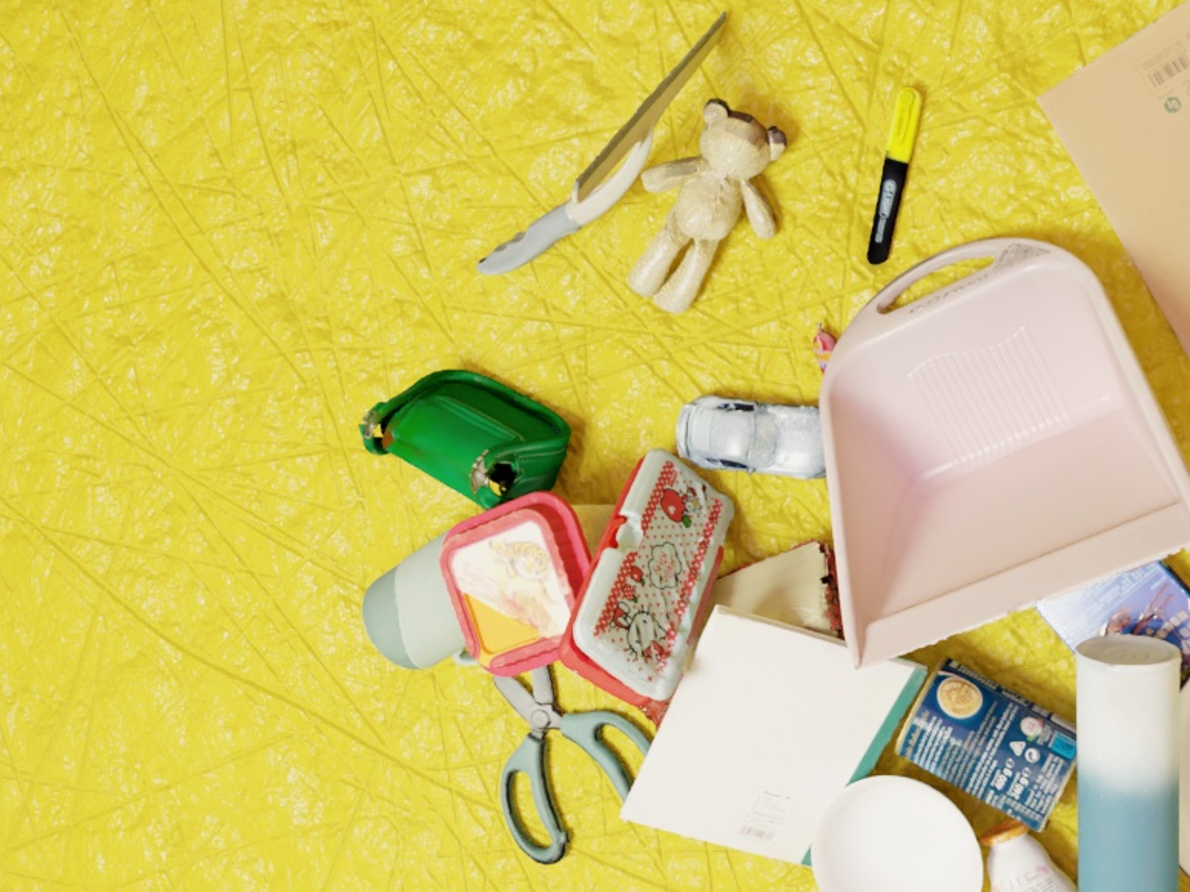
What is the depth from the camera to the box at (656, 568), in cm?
96.1
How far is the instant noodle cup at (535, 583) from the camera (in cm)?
102.4
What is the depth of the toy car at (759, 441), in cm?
101.5
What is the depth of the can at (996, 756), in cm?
94.7
